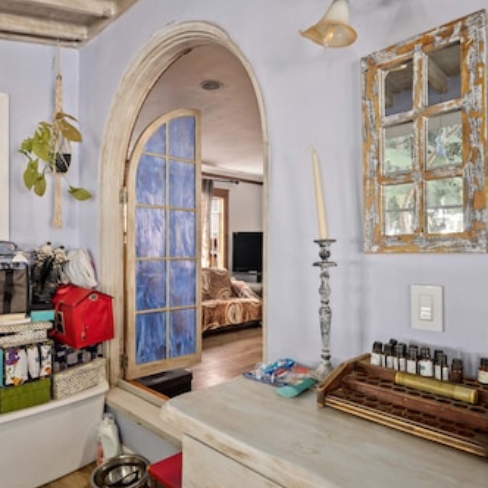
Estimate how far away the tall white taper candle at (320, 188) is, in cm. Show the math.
Edges: (314, 149), (323, 240)
True size ≈ 25.5 cm
Apparent size = √((323 - 314)² + (240 - 149)²) = 91 px
Focal length ≈ 410 px
Distance = focal length × true size / apparent size = 410 × 25.5 / 91 = 114.9 cm
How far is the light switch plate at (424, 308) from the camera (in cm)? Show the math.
Edges: (426, 284), (426, 331)
True size ≈ 12.6 cm
Apparent size = 331 - 284 = 47 px
Distance = focal length × true size / apparent size = 410 × 12.6 / 47 = 109.9 cm
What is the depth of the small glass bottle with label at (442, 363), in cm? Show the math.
Edges: (441, 350), (441, 380)
True size ≈ 7.3 cm
Apparent size = 380 - 350 = 30 px
Distance = focal length × true size / apparent size = 410 × 7.3 / 30 = 99.8 cm
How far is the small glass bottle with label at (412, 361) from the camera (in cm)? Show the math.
Edges: (413, 344), (410, 374)
True size ≈ 7.5 cm
Apparent size = √((413 - 410)² + (374 - 344)²) = 30 px
Distance = focal length × true size / apparent size = 410 × 7.5 / 30 = 102.5 cm
